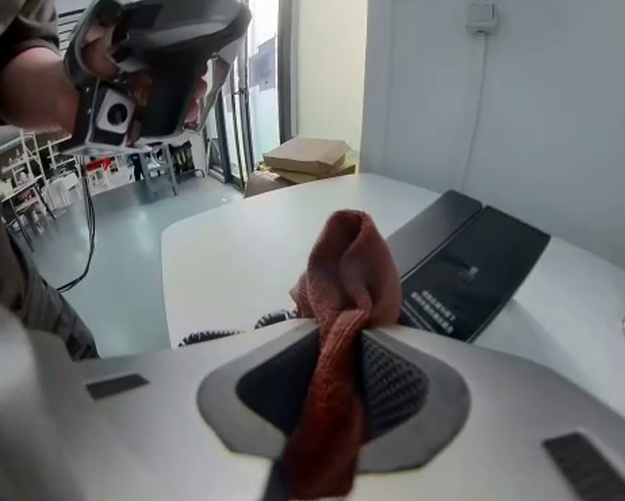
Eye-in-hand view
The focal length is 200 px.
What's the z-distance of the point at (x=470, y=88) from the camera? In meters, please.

0.340

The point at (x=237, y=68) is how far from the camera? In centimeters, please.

157.8

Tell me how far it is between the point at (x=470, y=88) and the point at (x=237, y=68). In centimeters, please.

226.0

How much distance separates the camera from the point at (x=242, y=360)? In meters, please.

0.071

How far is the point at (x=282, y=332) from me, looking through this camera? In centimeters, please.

9.3

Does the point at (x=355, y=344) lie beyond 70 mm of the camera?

yes

